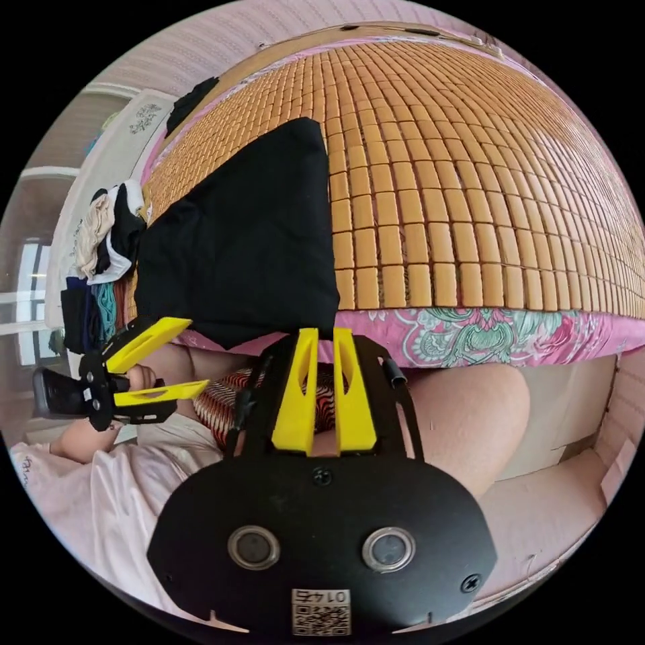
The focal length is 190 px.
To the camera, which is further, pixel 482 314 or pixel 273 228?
pixel 273 228

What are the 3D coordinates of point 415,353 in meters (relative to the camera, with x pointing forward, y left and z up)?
(0.191, -0.104, -0.028)

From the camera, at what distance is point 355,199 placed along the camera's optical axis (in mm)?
184

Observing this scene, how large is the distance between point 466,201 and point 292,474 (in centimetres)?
25.8

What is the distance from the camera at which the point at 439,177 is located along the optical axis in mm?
144

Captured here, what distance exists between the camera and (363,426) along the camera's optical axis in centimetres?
6.3

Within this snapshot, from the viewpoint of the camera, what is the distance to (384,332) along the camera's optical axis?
0.638 feet

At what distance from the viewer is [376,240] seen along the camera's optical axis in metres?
0.183

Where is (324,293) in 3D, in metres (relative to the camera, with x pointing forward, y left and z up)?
(0.194, -0.003, 0.036)

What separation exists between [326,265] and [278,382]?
0.480 ft

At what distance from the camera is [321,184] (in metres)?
0.187

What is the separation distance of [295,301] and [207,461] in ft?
1.214

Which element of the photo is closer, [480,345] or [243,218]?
[480,345]

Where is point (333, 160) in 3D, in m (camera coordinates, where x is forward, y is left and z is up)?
(0.188, -0.016, 0.219)

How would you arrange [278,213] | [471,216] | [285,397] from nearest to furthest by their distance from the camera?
1. [285,397]
2. [471,216]
3. [278,213]

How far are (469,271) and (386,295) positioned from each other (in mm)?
91

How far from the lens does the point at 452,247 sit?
0.151 meters

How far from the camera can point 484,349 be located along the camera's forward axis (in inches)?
6.24

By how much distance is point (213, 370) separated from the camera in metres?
0.555

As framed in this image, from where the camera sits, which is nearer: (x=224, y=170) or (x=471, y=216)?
(x=471, y=216)

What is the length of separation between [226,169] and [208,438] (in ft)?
1.736

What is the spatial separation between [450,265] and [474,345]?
0.289 feet

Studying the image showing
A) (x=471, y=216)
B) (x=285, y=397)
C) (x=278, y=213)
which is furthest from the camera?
(x=278, y=213)
